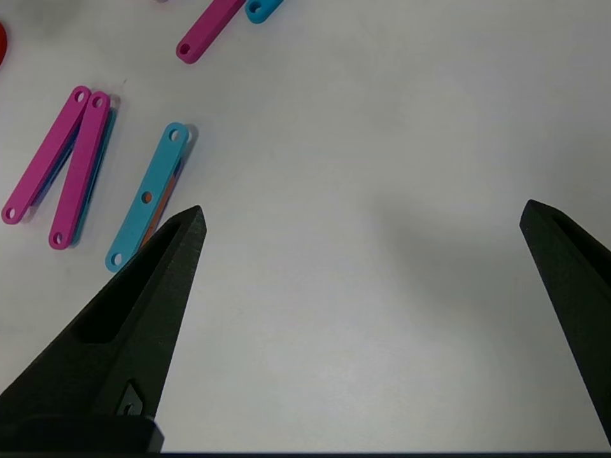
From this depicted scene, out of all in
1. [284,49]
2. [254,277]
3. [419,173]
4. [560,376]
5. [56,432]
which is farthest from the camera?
[284,49]

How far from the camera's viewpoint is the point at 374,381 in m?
0.245

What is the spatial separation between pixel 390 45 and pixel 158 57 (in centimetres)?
18.8

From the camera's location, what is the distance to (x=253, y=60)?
31.3cm

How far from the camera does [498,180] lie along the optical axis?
242 millimetres

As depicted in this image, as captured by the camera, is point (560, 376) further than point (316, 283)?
No

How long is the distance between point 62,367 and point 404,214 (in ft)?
0.700

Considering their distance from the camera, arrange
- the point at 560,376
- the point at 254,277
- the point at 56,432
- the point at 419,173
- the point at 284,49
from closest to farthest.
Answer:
1. the point at 56,432
2. the point at 560,376
3. the point at 419,173
4. the point at 254,277
5. the point at 284,49

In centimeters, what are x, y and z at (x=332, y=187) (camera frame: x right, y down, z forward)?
(1.9, -2.7, 27.5)

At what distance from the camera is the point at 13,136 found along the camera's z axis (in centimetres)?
38.4

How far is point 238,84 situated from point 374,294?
18.5 centimetres

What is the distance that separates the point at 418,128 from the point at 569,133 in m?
0.088

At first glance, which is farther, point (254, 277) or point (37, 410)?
point (254, 277)

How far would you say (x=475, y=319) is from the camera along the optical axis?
0.233m

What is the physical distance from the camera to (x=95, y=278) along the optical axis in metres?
0.328

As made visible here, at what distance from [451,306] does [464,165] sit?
0.087m

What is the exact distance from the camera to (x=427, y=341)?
0.785 feet

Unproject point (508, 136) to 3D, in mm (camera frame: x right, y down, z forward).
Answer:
(124, -56, 244)

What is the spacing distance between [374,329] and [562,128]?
0.164m

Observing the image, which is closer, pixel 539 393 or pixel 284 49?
pixel 539 393

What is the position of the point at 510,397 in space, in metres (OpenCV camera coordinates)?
(0.113, 0.093, 0.220)

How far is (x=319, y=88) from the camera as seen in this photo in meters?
0.291

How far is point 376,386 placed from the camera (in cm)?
24.5
